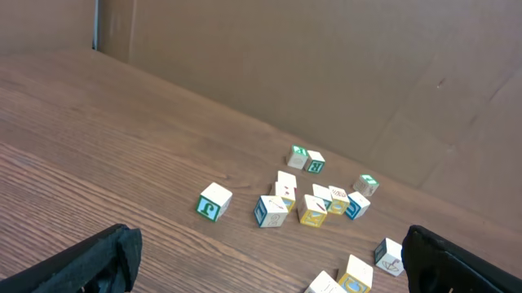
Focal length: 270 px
Edge to edge, the cubes seen at column 314, row 203 spans 4 centimetres.
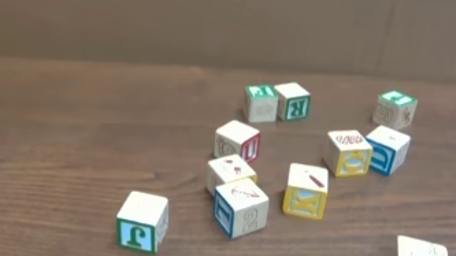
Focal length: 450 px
Edge to edge, the loose cubes seen at column 306, row 190 spans 3 centimetres.
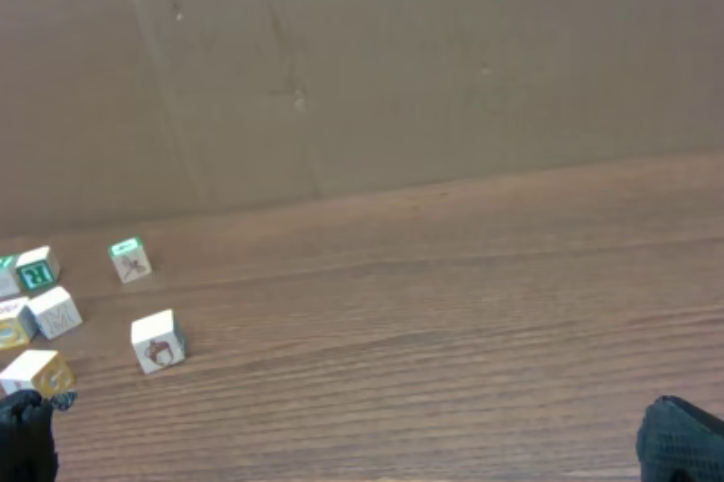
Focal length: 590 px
Edge to edge, the lone cube seen at column 152, row 338 spans 4 centimetres.
